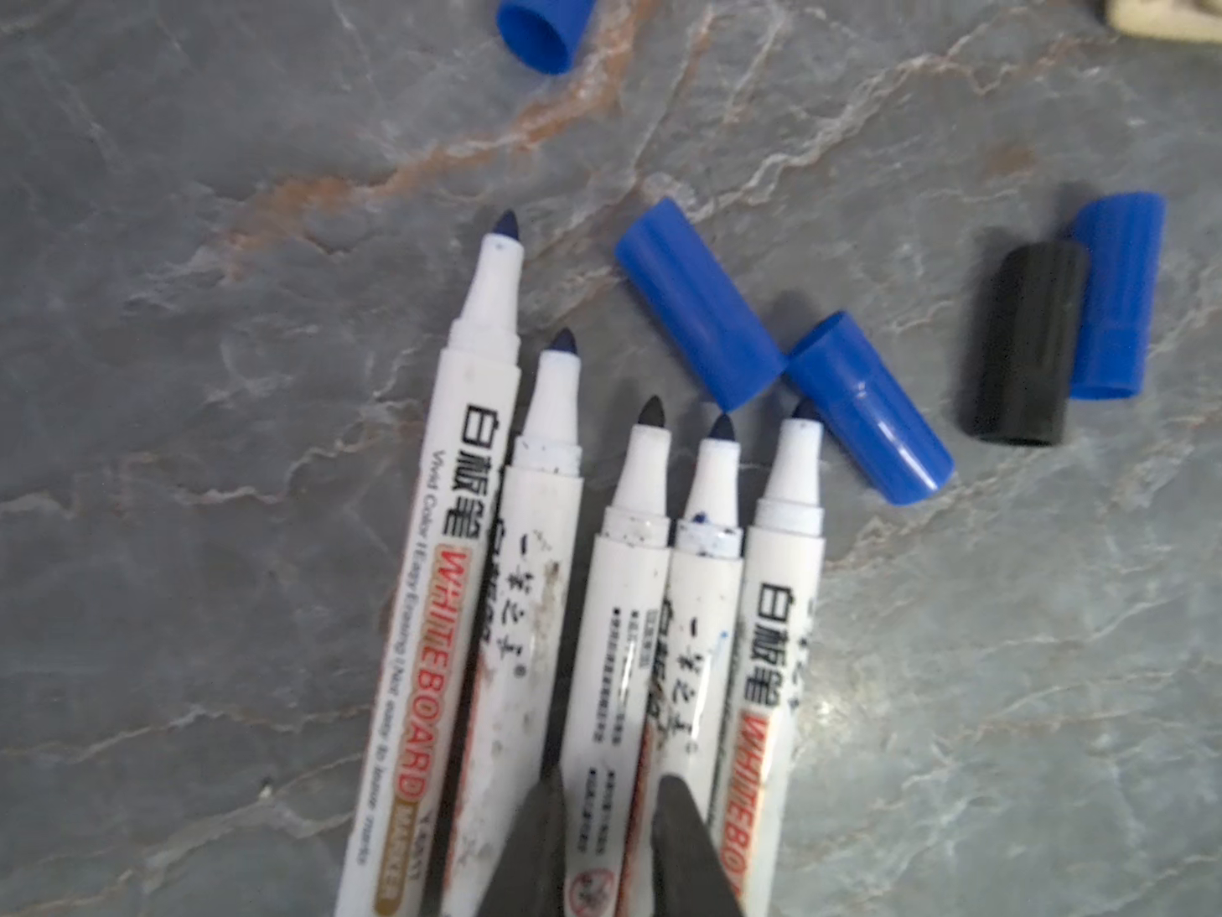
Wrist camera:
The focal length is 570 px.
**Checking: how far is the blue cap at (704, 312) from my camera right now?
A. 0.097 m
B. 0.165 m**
A

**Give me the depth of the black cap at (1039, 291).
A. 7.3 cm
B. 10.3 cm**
B

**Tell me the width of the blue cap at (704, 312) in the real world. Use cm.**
1.3 cm

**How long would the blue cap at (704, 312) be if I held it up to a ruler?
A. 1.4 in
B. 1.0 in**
A

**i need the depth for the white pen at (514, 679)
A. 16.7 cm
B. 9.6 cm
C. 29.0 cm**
B

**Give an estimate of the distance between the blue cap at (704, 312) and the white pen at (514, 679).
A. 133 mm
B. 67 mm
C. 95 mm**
B

